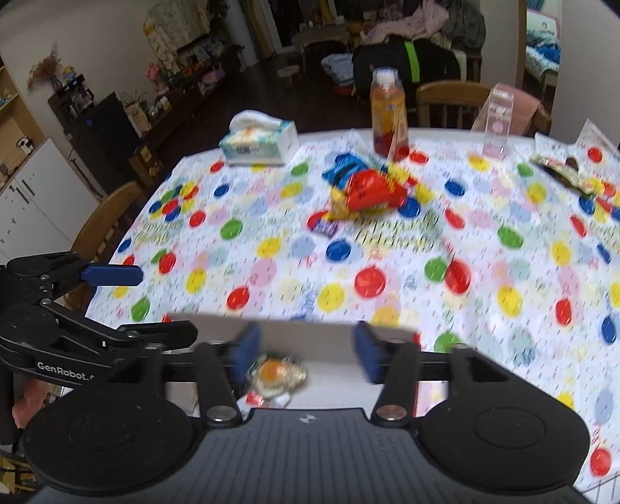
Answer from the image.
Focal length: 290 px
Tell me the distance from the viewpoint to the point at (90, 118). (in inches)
62.0in.

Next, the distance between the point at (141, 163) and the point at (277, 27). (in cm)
352.9cm.

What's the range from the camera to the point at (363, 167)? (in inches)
20.0in.

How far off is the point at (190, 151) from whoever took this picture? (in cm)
234.9cm.

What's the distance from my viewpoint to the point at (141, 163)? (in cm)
207.1cm.

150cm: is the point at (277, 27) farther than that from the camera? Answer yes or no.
Yes.

